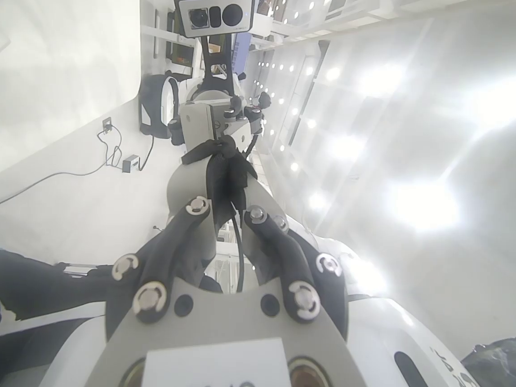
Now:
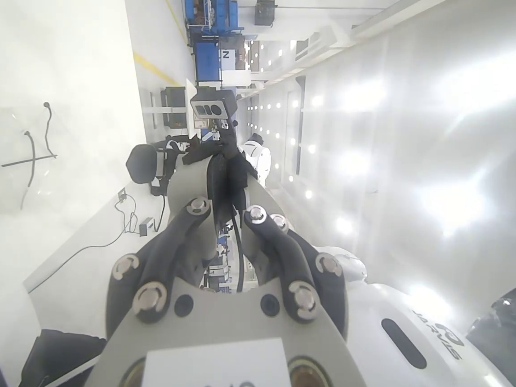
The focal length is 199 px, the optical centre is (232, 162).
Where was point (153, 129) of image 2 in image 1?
[152, 58]
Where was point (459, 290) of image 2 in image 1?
[396, 275]
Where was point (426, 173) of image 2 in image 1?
[412, 173]
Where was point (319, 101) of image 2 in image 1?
[335, 74]
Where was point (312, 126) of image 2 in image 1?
[319, 101]
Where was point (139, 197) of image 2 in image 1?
[126, 132]
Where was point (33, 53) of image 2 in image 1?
out of view
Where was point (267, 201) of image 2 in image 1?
moved
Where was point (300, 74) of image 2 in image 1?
[324, 38]
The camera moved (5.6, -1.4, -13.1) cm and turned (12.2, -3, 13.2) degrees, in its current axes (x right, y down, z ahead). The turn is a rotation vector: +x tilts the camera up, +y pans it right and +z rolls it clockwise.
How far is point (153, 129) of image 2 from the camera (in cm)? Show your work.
Match in image 1: (152, 58)
Lens distortion: small
With the camera's turn undone = (152, 58) rotated by (-12.2, 3, -13.2) degrees = (154, 126)
Parallax in y = 126 − 129 = -3 px, too small to triangulate
Estimated depth ≈ 260.2 cm
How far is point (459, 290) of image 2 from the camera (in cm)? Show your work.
Match in image 1: (396, 275)
Lens distortion: small
With the camera's turn undone = (396, 275) rotated by (-12.2, 3, -13.2) degrees = (472, 294)
Parallax in x = 472 − 459 = 13 px
Pixels from centre = 472 − 232 = 240 px
Depth = (focal length × move right − pixels from centre × move ahead) ÷ parallax = (199 × 5.6 − 240 × (-13.1)) ÷ 13 = (1114.4 − (-3144)) ÷ 13 = 4258.4 ÷ 13 = 327.6 cm
